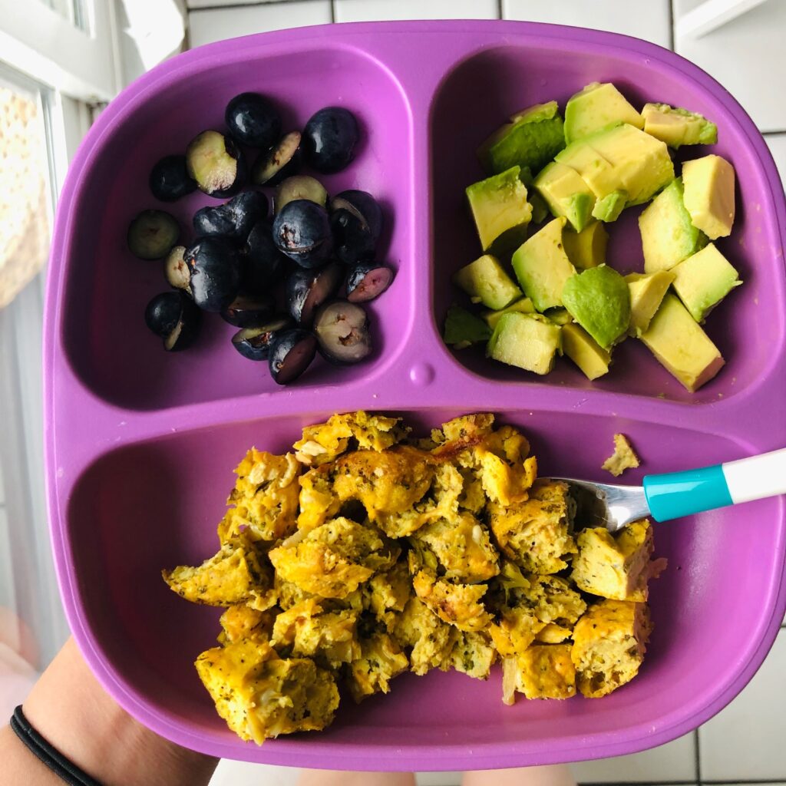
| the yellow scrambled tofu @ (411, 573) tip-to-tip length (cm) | 12.1 |
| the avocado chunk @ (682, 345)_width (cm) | 1.3 |
